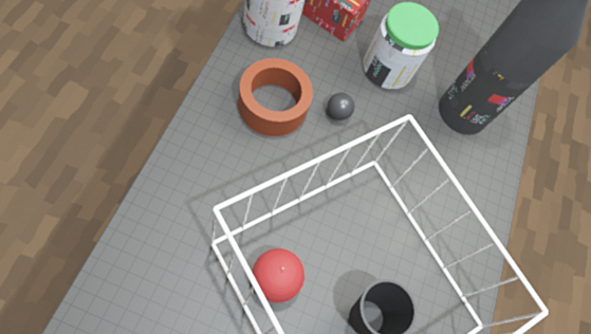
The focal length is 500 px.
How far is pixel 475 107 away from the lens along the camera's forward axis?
747 mm

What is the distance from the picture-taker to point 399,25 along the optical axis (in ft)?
2.379

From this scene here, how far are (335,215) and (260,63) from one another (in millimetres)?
250

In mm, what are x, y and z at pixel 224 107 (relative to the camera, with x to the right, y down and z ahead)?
(-108, -91, 760)

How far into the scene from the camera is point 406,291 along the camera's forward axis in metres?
0.601

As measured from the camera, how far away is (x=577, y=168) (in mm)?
1964

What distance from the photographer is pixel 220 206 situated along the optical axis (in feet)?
1.775

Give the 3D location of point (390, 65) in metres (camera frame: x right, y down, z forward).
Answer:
(0.147, -0.157, 0.765)

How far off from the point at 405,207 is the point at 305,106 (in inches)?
8.30

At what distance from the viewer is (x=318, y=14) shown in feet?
2.729

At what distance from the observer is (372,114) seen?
80.0 centimetres

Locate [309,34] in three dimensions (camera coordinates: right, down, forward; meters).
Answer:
(0.023, -0.225, 0.843)

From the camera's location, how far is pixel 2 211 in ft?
5.040

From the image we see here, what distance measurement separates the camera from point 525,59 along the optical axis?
2.077 ft
